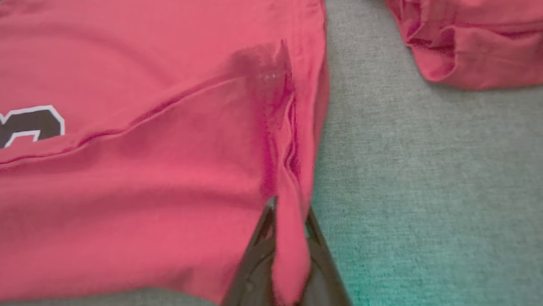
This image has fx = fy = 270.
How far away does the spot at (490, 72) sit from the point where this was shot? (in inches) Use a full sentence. Measured from the camera, the spot at (490, 72) is 5 in away.
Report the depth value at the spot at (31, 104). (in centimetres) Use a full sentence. The camera is separated from the spot at (31, 104) by 16 cm.
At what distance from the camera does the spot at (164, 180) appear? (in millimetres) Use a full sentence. Relative to the camera, the spot at (164, 180) sits at a depth of 112 mm.
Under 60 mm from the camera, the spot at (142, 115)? no
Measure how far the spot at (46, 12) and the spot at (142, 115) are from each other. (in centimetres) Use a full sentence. Measured in 3D, the distance from the spot at (46, 12) to the spot at (142, 115) is 16 cm.
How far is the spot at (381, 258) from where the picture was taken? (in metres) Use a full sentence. The spot at (381, 258) lies at roughly 0.10 m from the camera.
